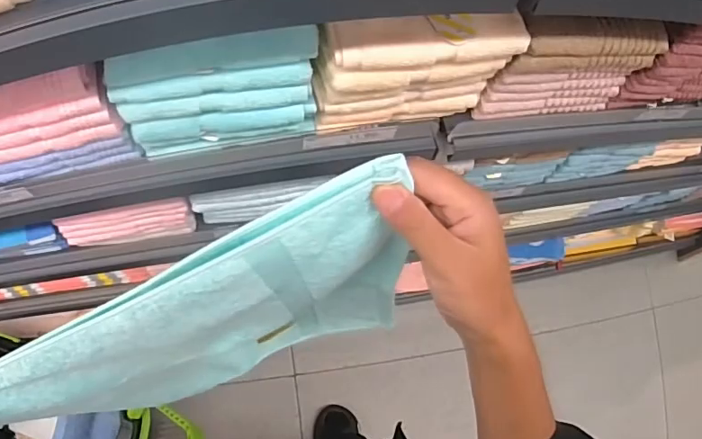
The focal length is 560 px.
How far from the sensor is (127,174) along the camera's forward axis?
57.6cm

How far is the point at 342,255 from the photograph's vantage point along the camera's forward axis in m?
0.328

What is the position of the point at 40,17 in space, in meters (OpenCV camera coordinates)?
(-0.192, -0.140, 0.306)

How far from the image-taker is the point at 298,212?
0.987 feet

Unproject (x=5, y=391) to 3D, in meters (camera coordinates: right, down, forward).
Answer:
(-0.216, 0.111, 0.290)

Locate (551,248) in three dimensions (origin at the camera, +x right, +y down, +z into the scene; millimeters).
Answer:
(521, 59, 1354)

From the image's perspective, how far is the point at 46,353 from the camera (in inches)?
11.15

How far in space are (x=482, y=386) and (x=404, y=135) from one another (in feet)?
1.042

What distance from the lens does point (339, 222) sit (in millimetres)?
305

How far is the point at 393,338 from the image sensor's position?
1.486 metres

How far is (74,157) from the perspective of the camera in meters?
0.510

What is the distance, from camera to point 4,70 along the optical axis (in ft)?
1.134

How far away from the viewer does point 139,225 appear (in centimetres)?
75.1
